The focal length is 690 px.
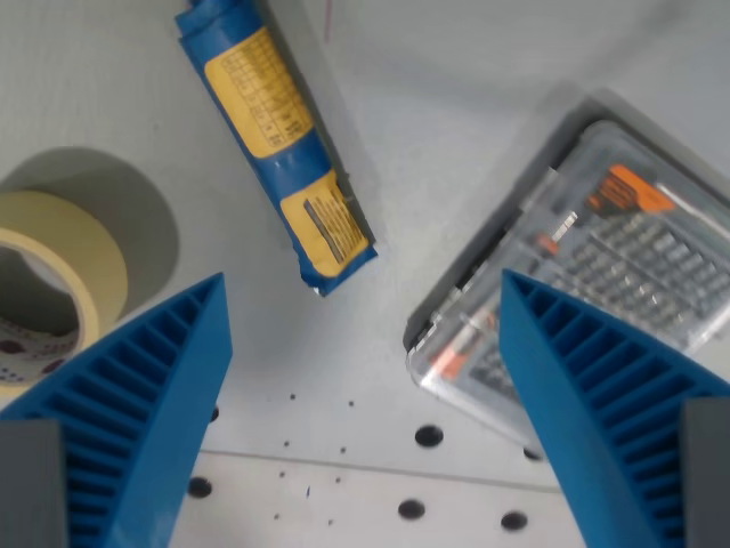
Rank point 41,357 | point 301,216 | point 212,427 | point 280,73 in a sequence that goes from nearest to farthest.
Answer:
point 280,73 < point 301,216 < point 41,357 < point 212,427

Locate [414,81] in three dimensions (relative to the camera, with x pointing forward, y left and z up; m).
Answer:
(0.341, -0.023, 0.098)

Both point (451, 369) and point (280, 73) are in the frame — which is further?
point (451, 369)

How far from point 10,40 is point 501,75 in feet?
0.775

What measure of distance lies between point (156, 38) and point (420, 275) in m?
0.180

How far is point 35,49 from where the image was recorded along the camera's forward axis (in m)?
0.333

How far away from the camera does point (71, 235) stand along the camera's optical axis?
1.122ft

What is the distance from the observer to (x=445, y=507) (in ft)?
1.506

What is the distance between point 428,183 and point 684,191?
127mm

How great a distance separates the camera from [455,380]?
39.5 cm

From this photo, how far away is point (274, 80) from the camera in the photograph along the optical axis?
0.312 m

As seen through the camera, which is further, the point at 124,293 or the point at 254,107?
the point at 124,293

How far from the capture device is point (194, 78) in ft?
1.113

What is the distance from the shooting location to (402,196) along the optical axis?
0.366 m

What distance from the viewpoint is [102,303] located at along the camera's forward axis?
34.8cm

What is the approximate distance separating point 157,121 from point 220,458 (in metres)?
0.214

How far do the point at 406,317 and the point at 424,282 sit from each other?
2.5cm

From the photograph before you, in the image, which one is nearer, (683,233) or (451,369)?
(683,233)

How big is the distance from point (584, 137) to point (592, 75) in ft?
0.099

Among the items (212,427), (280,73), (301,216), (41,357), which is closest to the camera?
(280,73)

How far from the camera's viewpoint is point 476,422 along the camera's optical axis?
16.95 inches

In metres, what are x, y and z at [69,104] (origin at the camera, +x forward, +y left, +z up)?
(0.344, 0.148, 0.087)

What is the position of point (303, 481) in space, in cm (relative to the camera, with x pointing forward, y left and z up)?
(44.8, 4.2, -13.0)
